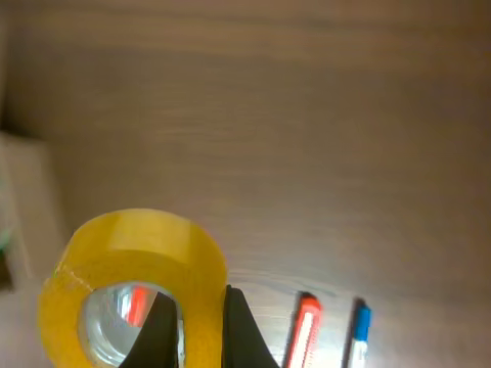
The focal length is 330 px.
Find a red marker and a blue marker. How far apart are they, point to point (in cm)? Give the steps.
Red marker: pixel (302, 327), depth ≈ 37.9 cm
Blue marker: pixel (358, 327), depth ≈ 37.8 cm
Gap in the image plane ≈ 6.5 cm
Depth gap = 37.9 − 37.8 = 0.1 cm
Straight-line distance = √(gap in the image plane² + depth gap²) = √(6.5² + 0.1²) = 6.5 cm
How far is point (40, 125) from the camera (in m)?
0.37
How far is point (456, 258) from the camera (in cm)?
39.1
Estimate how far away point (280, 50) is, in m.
0.38
